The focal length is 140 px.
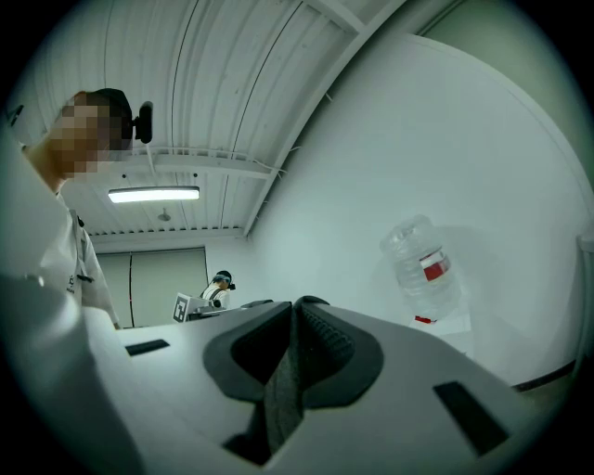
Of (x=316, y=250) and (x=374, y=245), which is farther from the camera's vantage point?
(x=316, y=250)

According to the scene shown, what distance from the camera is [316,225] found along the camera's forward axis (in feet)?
4.711

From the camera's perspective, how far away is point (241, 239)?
3492 millimetres

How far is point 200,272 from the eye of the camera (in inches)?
109.45

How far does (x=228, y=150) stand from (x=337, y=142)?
1361mm

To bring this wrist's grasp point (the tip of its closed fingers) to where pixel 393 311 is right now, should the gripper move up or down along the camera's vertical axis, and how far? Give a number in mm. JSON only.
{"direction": "down", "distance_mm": 480}

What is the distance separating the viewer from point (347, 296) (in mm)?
1118

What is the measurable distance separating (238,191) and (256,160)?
764mm

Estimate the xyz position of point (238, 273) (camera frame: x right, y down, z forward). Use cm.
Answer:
(-132.3, 91.5, 303.9)

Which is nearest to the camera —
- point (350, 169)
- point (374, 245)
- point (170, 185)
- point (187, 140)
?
point (374, 245)

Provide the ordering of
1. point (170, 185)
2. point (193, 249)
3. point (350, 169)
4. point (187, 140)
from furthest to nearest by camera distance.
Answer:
1. point (193, 249)
2. point (170, 185)
3. point (187, 140)
4. point (350, 169)

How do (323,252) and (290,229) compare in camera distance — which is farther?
(290,229)

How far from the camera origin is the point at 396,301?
0.759m

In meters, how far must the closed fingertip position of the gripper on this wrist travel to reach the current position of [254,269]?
3.388

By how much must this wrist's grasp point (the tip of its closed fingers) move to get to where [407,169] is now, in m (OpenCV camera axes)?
(0.698, -0.449, 0.570)

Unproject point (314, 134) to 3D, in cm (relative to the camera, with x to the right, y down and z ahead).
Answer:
(21.3, -111.5, 137.7)

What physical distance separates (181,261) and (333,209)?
3.397m

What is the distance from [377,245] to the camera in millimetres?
897

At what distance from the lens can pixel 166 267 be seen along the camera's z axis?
95.62 inches

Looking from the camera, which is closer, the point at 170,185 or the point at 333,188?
the point at 333,188

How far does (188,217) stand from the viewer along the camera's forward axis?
2.471 meters

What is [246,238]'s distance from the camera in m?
3.564

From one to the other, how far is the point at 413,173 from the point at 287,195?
150.3 cm

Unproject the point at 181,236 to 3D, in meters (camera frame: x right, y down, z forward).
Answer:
(-2.652, 0.055, 2.734)

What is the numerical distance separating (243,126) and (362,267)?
1.923 m

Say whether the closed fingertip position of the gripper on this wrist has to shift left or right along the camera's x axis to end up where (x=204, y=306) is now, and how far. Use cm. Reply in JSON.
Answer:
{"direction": "left", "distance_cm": 19.0}

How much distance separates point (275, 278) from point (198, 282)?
6.133 ft
